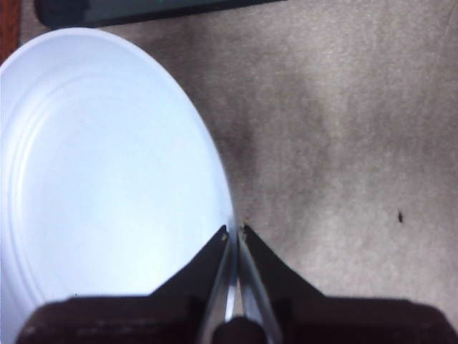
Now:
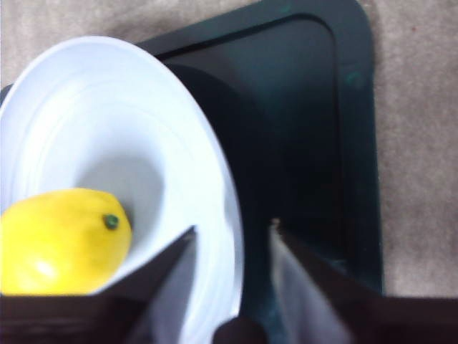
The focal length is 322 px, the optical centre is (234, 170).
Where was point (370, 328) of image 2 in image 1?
on the gripper
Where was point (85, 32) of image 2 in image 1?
out of view
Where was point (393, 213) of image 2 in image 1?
out of view
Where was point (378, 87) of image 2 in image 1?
out of view
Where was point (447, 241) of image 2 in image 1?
out of view
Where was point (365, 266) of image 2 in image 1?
out of view
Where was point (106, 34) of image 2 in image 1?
out of view
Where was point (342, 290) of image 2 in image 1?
on the gripper
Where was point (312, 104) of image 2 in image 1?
out of view
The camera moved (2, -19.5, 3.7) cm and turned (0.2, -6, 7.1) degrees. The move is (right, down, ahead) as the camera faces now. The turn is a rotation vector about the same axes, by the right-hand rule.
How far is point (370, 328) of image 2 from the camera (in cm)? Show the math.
In image 1: it moves with the camera, so can't triangulate
Depth by eye ≈ 5.6 cm
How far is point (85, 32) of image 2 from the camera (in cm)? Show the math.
In image 1: out of view, so can't triangulate
Depth by eye ≈ 20.0 cm
